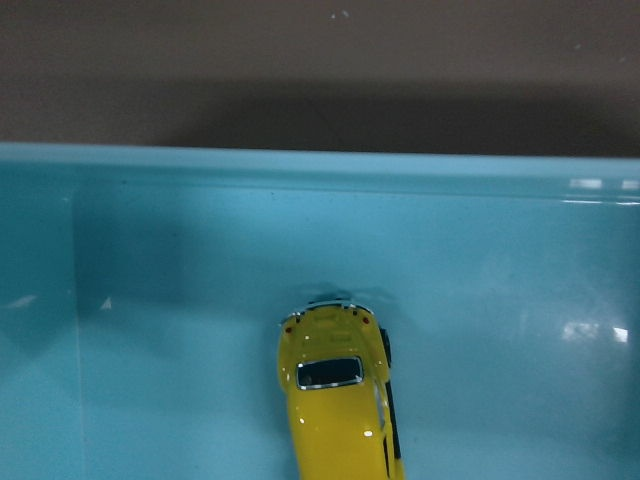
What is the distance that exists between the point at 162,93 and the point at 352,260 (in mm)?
119

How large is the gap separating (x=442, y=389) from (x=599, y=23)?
0.584ft

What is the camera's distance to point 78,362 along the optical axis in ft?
0.781

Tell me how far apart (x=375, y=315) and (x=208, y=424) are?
103 millimetres

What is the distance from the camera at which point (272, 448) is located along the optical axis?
9.20 inches

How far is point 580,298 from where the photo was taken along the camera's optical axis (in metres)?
0.211

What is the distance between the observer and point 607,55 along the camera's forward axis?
19.9 centimetres

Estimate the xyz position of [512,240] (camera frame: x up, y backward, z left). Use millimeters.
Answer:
(-1, -211, -88)

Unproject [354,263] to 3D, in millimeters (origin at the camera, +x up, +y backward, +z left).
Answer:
(-12, -219, -16)

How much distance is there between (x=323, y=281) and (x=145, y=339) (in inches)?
3.78

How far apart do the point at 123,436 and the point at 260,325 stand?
9.7cm

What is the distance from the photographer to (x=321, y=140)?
0.697 ft

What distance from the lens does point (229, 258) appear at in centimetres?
22.5

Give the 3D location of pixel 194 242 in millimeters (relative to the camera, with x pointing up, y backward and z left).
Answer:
(-2, -226, 61)

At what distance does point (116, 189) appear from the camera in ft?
0.747

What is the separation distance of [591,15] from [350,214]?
134 mm

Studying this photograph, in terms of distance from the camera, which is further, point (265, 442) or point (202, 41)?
point (265, 442)

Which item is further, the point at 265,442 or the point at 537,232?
the point at 265,442

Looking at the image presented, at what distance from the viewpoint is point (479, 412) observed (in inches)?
8.72

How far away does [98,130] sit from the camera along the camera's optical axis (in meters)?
0.221

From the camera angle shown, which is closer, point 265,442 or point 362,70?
point 362,70
